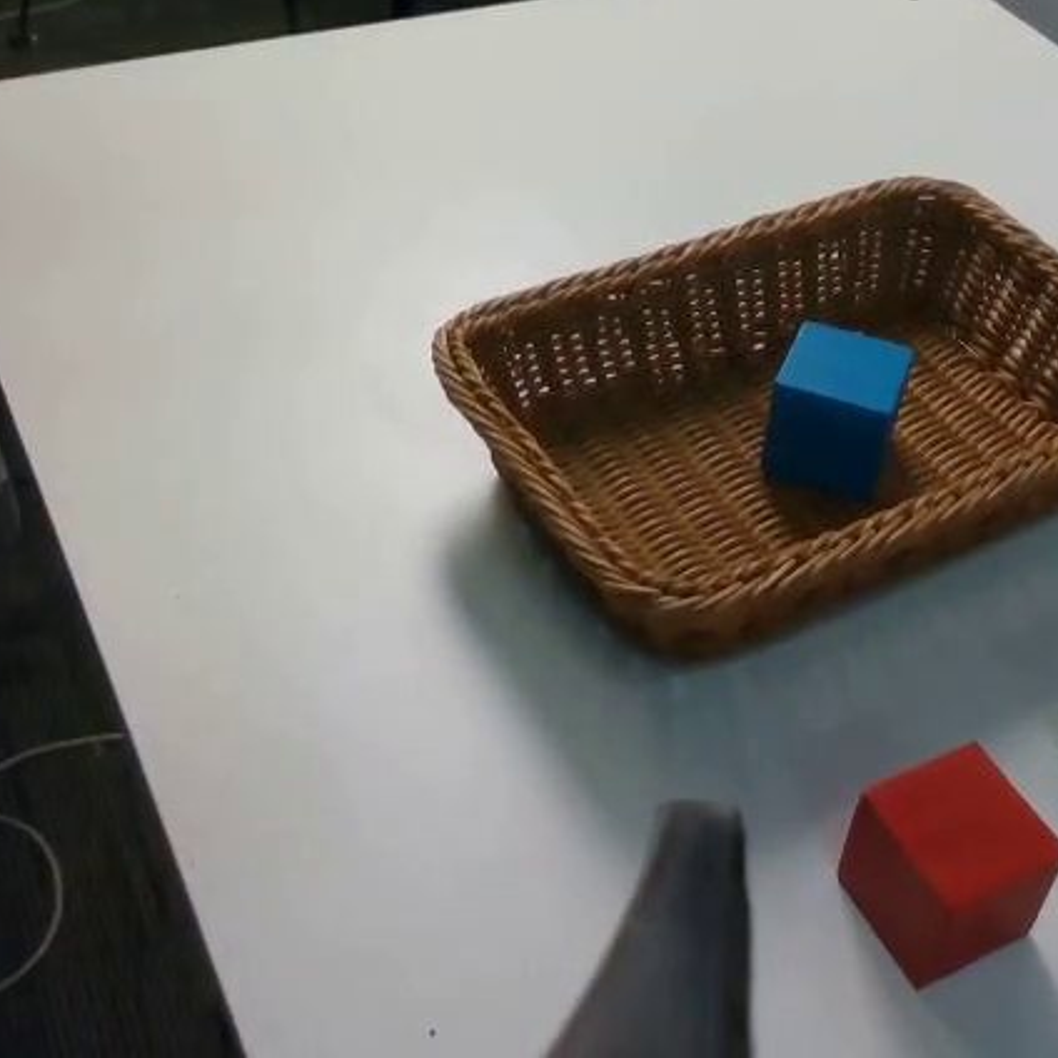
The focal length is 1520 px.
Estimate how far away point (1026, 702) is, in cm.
59.9
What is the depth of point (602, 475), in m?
0.656
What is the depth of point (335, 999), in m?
0.483
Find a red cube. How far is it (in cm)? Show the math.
Pixel: (951, 857)
Edge pixels: (889, 779), (1009, 944)
Apparent size = sqrt((1009 - 889)**2 + (944 - 779)**2) = 204 px
Physical size ~ 7.0 cm
Depth = focal length * physical size / apparent size = 1520 * 7.0 / 204 = 52.2 cm
